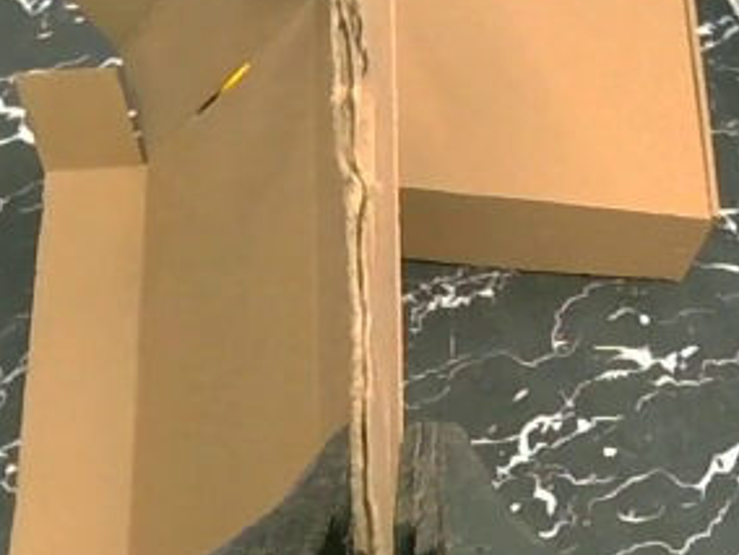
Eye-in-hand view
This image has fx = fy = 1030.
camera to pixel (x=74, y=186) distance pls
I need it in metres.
0.59 metres.
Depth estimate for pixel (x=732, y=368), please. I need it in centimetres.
Depth: 60 centimetres.
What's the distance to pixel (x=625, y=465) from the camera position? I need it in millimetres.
Around 566 millimetres.
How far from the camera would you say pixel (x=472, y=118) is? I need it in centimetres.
Somewhere near 60 centimetres.
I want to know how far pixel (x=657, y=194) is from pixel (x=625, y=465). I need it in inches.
6 inches or so.
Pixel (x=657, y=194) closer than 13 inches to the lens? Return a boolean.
false
